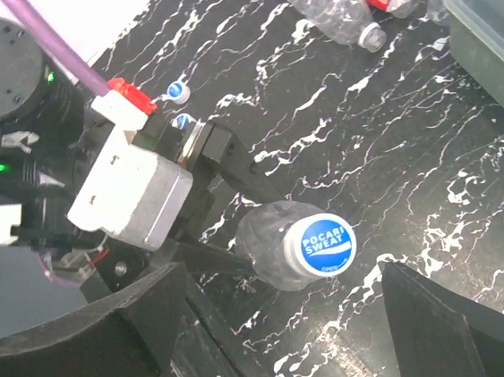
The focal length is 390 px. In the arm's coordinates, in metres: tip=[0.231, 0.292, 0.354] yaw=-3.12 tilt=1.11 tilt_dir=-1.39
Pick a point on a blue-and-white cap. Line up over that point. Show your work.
Blue-and-white cap: at (319, 245)
Spot straight below the gripper: (302, 273)
Offset right in the picture ≈ 0.007 m
Offset up in the picture ≈ 0.012 m
Picture right, in the arm's axes = (cos(yaw), sin(yaw)) = (cos(-3.12), sin(-3.12)) = (-1.000, -0.022)
Picture up, in the arm's axes = (-sin(yaw), cos(yaw)) = (0.022, -1.000)
Move = offset right · picture right + offset up · picture up = 0.007 · (-1.000, -0.022) + 0.012 · (0.022, -1.000) = (-0.007, -0.012) m
New position = tip + move = (0.231, 0.292) + (-0.007, -0.012) = (0.224, 0.280) m
Distance to move = √((-0.007)² + (-0.012)²) = 0.014 m
Already lined up (within 0.02 m)? 0.014 < 0.02, so yes
